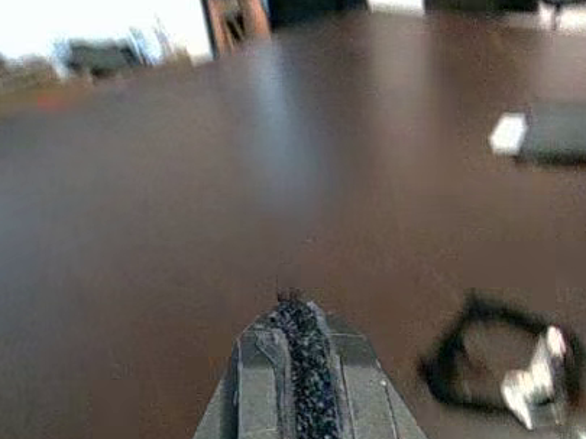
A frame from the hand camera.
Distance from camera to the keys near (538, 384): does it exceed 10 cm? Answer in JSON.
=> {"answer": true}
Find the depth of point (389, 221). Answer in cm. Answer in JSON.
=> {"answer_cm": 35.9}
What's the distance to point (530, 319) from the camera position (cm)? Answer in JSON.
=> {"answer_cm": 25.6}
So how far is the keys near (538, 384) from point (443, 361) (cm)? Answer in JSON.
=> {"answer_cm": 3.6}
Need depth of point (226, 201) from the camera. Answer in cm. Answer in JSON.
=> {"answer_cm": 42.8}
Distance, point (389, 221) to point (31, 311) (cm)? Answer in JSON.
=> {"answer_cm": 22.3}
